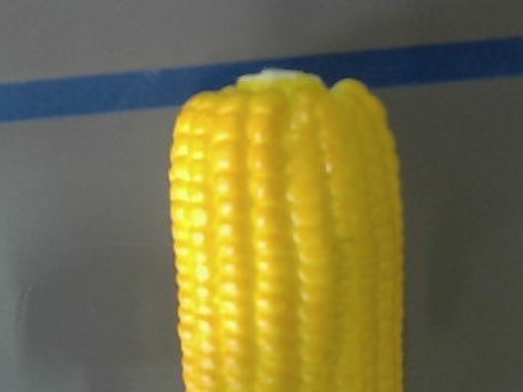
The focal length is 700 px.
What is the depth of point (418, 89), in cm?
17.8
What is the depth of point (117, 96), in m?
0.18
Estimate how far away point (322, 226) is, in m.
0.14
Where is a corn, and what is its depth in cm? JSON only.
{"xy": [286, 205], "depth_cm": 13.7}
